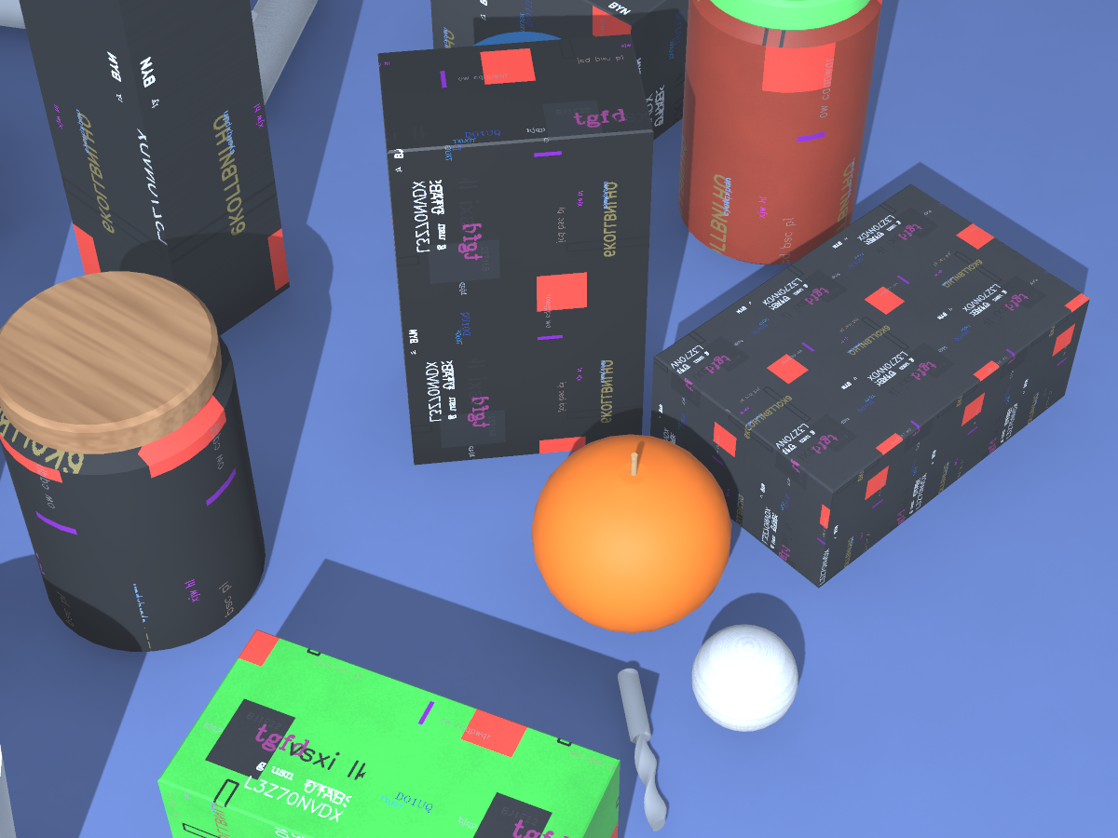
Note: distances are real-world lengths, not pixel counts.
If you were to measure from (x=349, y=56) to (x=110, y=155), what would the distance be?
23.5 cm

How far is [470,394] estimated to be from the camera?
83.4 centimetres

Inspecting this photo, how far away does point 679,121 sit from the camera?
101.5cm

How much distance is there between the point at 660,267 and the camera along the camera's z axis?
94.4 cm

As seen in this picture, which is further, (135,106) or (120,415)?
(135,106)

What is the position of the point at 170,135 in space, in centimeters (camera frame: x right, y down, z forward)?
(-15.6, -11.4, 82.3)

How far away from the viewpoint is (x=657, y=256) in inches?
37.37

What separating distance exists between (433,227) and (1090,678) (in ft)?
1.004

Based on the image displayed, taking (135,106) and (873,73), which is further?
(873,73)

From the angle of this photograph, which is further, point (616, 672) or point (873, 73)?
point (873, 73)

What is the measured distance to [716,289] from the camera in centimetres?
93.4

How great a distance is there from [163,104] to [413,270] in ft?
0.413

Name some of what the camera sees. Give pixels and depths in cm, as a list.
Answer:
- ball (744,678): 74.5 cm

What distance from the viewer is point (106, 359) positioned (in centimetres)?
72.3

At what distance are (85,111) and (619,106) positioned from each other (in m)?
0.233

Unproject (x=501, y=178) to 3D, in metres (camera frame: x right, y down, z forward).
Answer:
(-0.021, -0.089, 0.751)

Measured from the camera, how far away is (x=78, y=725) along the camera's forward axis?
0.775m

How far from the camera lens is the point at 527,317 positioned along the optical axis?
0.805 meters
